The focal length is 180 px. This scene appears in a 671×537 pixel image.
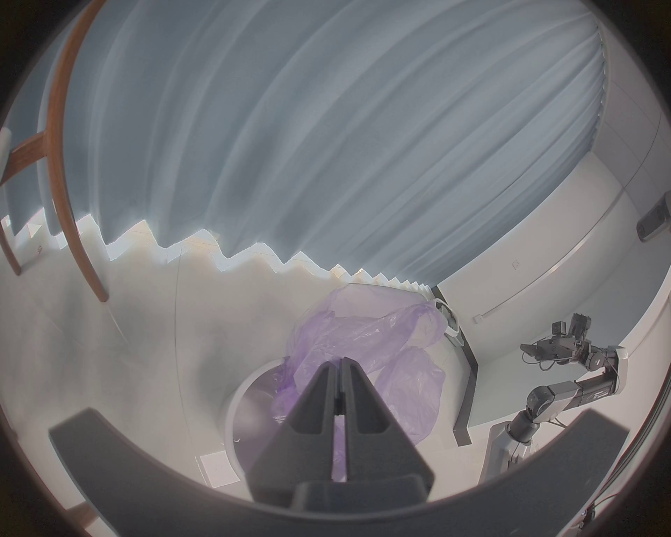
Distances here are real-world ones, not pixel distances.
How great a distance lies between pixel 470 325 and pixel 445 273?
26.45 inches

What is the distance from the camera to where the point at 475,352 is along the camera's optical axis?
1.54 m

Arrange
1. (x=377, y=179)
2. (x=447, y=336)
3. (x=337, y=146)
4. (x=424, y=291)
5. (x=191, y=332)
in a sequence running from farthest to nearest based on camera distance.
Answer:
1. (x=424, y=291)
2. (x=447, y=336)
3. (x=377, y=179)
4. (x=337, y=146)
5. (x=191, y=332)

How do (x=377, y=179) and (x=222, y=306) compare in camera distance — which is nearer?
(x=222, y=306)

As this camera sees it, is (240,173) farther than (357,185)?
No

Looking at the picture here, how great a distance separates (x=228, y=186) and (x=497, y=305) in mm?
2248

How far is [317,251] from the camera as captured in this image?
727 mm

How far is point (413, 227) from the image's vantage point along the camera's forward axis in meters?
0.81

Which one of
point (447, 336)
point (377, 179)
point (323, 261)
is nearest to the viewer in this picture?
point (377, 179)

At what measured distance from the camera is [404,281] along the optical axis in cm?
136.7

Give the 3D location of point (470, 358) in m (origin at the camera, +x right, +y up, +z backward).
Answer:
(1.471, -0.969, -1.557)

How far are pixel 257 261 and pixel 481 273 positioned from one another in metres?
2.03

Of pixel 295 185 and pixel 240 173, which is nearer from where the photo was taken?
pixel 240 173

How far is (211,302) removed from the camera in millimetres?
420

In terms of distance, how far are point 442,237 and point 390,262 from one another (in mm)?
352

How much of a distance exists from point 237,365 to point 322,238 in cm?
50.7

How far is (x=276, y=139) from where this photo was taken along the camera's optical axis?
295mm

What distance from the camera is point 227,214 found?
1.331 feet

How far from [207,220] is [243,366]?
400 mm

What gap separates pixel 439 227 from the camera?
86.5cm

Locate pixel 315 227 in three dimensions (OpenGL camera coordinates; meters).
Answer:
(-0.062, 0.127, -0.535)

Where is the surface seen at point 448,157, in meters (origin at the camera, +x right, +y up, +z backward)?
(0.359, 0.356, -0.459)

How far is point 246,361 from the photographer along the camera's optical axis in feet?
1.31
